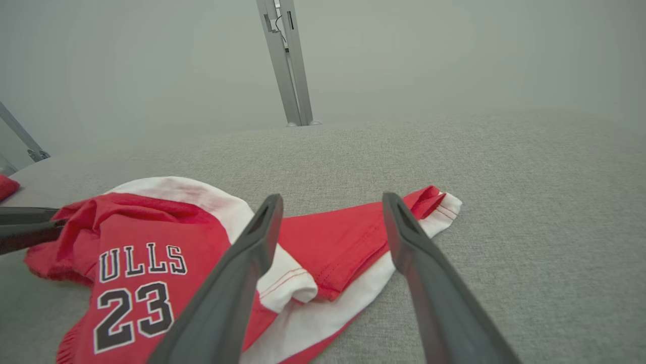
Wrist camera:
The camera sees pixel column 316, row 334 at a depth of 15.4 cm.
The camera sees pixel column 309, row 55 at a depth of 59.2 cm.
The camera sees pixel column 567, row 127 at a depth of 29.9 cm.
